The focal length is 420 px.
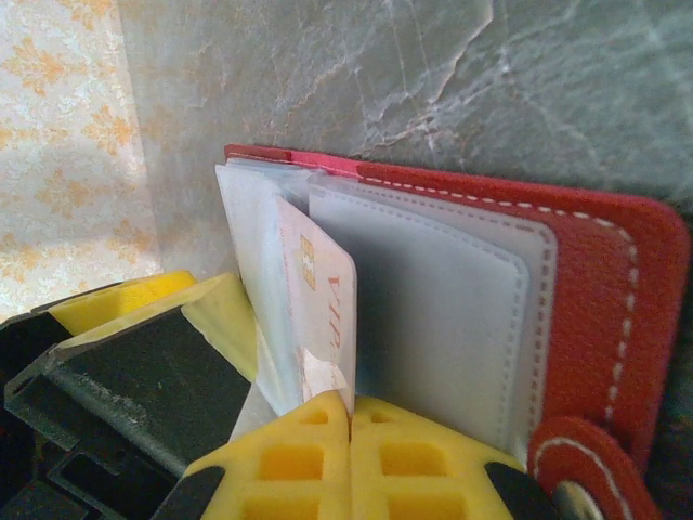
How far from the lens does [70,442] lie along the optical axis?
0.367 ft

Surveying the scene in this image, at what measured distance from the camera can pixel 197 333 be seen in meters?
0.131

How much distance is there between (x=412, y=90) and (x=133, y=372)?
0.341ft

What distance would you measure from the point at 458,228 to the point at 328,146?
51 millimetres

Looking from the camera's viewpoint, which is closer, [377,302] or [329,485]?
[329,485]

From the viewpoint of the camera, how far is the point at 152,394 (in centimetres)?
12.1

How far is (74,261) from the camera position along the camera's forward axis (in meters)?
0.533

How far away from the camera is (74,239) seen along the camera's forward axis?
0.528 meters

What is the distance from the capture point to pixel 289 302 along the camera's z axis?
0.392 feet

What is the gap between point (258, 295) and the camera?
0.468 feet

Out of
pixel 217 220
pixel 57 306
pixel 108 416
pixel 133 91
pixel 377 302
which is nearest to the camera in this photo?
pixel 377 302

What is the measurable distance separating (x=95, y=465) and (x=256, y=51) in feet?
0.442

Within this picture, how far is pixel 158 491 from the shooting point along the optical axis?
0.129 m

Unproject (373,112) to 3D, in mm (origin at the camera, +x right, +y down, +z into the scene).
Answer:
(5, -30, 89)

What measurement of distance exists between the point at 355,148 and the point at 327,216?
0.056 ft

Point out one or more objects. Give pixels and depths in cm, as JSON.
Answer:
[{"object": "credit card", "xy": [325, 294], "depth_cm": 9.1}]

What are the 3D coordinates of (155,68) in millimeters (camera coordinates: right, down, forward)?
(-153, -147, 329)

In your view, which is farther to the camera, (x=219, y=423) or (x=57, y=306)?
(x=57, y=306)
